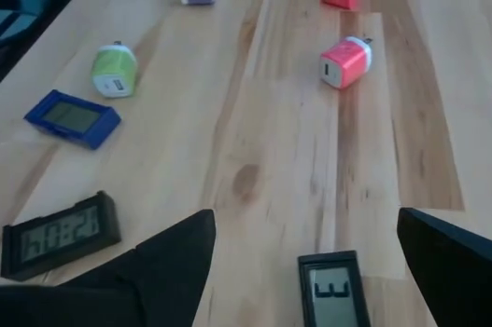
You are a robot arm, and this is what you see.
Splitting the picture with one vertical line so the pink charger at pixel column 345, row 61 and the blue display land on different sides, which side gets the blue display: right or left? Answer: left
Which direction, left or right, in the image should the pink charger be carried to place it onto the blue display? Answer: left
